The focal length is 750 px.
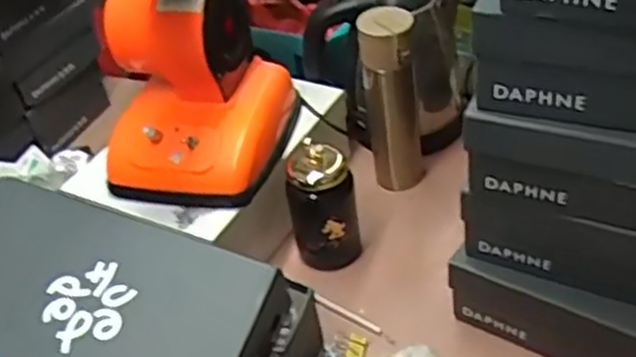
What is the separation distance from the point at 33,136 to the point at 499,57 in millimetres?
726

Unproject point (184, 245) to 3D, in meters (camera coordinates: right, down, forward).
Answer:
(-0.120, 0.061, 0.687)

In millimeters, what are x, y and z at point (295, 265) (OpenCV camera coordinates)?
(-26, 105, 893)

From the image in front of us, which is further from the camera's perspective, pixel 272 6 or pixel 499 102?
pixel 272 6

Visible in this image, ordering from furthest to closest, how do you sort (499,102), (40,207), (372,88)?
1. (372,88)
2. (40,207)
3. (499,102)

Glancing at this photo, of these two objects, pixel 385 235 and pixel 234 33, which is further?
pixel 385 235

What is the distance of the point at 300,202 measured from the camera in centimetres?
83.1

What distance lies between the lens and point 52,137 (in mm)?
1121

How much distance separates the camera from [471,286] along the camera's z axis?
74.5cm

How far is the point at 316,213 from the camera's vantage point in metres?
0.839

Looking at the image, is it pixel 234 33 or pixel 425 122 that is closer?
pixel 234 33

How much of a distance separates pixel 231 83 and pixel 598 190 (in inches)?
16.38

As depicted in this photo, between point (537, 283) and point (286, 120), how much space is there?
35.0 cm

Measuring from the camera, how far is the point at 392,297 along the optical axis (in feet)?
2.787

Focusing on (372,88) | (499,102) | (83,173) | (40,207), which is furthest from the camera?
(83,173)

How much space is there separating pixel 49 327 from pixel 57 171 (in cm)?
36.1

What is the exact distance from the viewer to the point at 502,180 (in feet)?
2.135

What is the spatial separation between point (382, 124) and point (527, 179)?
30.5cm

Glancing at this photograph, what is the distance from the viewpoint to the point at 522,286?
0.715 metres

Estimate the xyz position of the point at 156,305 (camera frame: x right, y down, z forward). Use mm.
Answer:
(-141, 112, 665)

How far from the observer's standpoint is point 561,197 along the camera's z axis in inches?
24.78

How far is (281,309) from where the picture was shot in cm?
71.9

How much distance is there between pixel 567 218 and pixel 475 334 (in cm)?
19.9
